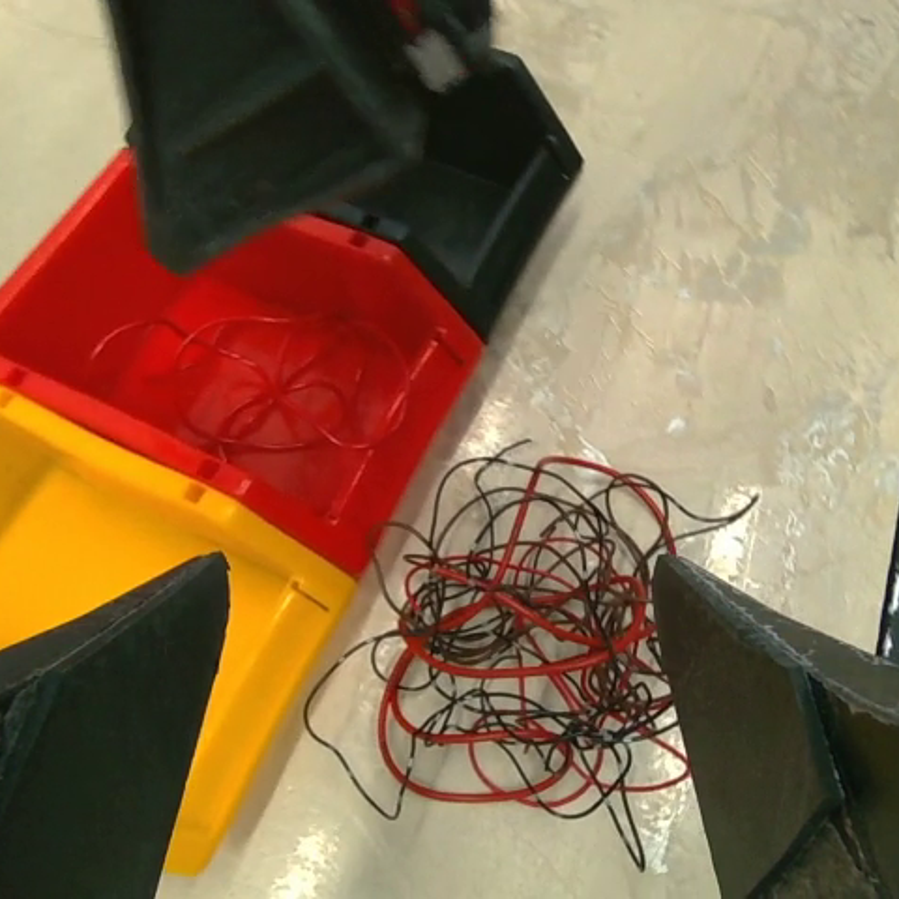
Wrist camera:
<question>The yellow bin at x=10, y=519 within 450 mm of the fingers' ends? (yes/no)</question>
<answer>Yes</answer>
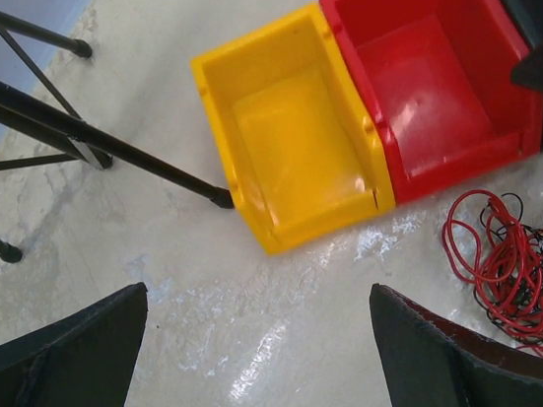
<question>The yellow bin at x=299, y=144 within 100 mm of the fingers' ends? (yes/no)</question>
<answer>No</answer>
